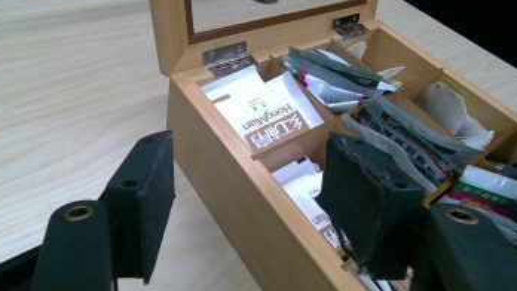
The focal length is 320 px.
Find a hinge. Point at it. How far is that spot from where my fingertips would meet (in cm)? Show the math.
Where the fingertips would meet: pixel (250, 162), depth ≈ 11.4 cm
Hinge: pixel (226, 60), depth ≈ 23.1 cm
Ahead = object depth − fingertip depth = 23.1 − 11.4 = 11.7 cm
Right of the fingertips ≈ -0.7 cm
Down from the fingertips ≈ -6.5 cm
Straight-line distance = √(ahead² + right² + down²) = √(11.7² + (-0.7)² + (-6.5)²) = 13.4 cm
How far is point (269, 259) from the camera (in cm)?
18.1
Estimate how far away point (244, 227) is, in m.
0.195
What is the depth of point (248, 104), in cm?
21.6
